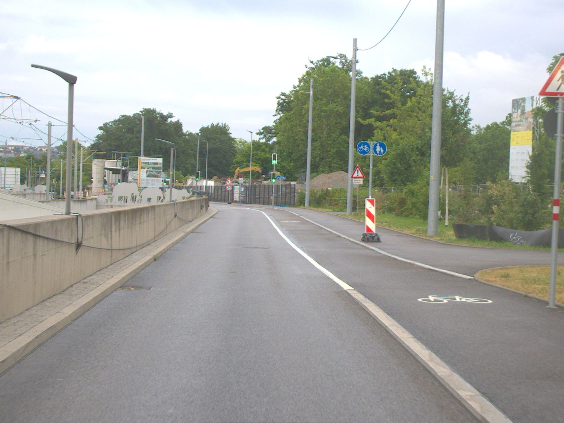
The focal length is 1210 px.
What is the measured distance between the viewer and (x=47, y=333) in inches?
457

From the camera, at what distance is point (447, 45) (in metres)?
40.3

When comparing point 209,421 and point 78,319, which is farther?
point 78,319

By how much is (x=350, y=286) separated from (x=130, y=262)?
4.86 m

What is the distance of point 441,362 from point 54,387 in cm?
344

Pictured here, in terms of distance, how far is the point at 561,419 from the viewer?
25.9 feet

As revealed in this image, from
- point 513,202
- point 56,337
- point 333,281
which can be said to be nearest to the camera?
point 56,337

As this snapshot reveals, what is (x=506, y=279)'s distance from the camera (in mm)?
20469

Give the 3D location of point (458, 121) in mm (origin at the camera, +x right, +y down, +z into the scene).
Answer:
(7248, -3693, 49801)

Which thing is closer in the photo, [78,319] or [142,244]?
[78,319]

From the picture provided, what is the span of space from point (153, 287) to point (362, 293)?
3.34m

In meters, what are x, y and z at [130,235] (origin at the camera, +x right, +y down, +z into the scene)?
(-2.94, 0.46, 23.45)

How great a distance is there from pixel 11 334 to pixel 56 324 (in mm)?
1024

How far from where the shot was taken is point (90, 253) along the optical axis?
17925 millimetres

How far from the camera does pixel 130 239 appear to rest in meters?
23.5

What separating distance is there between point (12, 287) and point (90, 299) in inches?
123

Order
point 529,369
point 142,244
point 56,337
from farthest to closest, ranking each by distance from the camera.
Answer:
1. point 142,244
2. point 56,337
3. point 529,369

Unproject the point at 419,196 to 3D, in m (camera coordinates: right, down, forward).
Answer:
(7.40, -0.81, 65.07)

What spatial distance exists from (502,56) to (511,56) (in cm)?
17

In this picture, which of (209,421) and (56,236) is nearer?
(209,421)

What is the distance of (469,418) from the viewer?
27.4 feet

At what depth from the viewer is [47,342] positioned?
11.5 metres

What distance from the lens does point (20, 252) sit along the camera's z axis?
41.4ft
